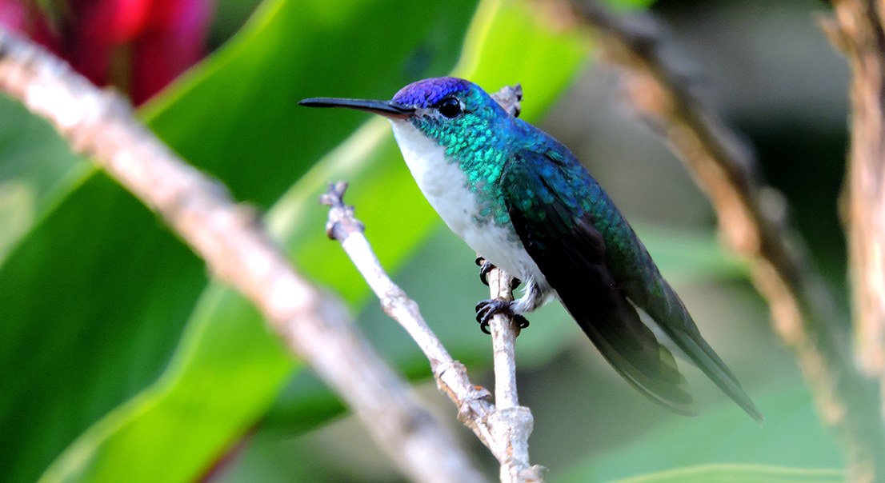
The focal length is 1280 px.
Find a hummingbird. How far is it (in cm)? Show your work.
Position in the image: (546, 233)
Edges: (401, 91), (762, 421)
Apparent span = sqrt((762 - 401)^2 + (421 - 91)^2) = 489 px
Actual span ≈ 8.3 cm
Distance = focal length * actual span / apparent span = 1280 * 8.3 / 489 = 21.7 cm
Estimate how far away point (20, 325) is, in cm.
24.6
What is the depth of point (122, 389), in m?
0.26
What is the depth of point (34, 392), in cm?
24.7
